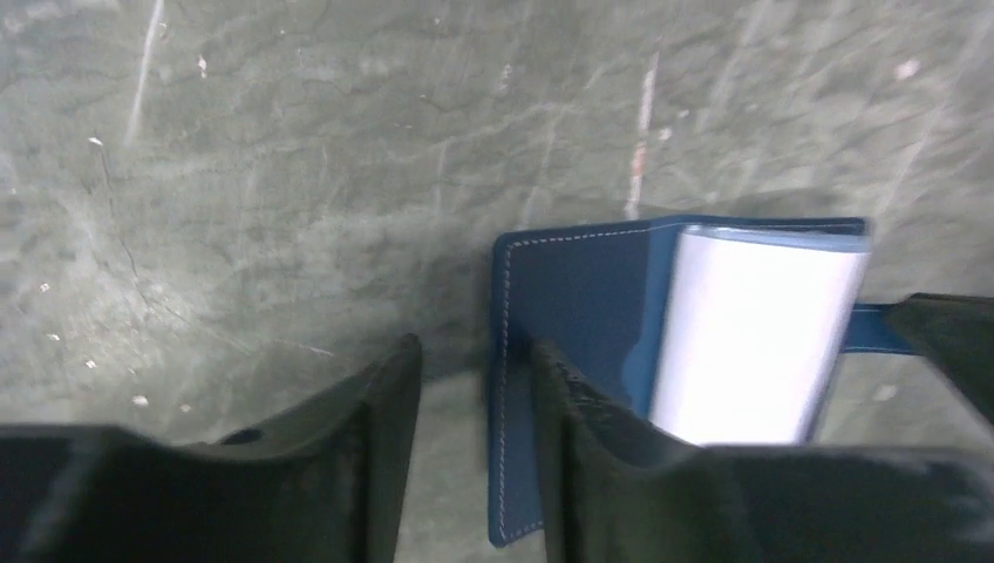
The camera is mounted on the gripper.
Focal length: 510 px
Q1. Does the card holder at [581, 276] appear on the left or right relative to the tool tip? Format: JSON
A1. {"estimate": "right"}

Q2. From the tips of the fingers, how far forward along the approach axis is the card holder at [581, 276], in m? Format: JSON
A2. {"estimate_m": 0.027}

